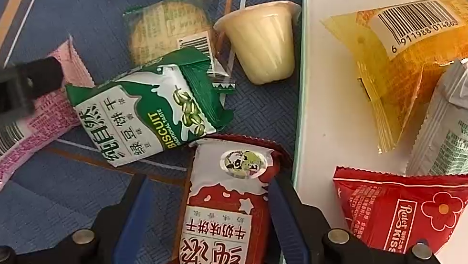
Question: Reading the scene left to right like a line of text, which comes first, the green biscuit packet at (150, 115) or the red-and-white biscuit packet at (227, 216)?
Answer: the green biscuit packet

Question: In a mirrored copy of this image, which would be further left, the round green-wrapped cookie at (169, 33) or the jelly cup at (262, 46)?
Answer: the jelly cup

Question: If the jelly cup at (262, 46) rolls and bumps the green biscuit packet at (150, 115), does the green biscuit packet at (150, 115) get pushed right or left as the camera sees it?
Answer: left

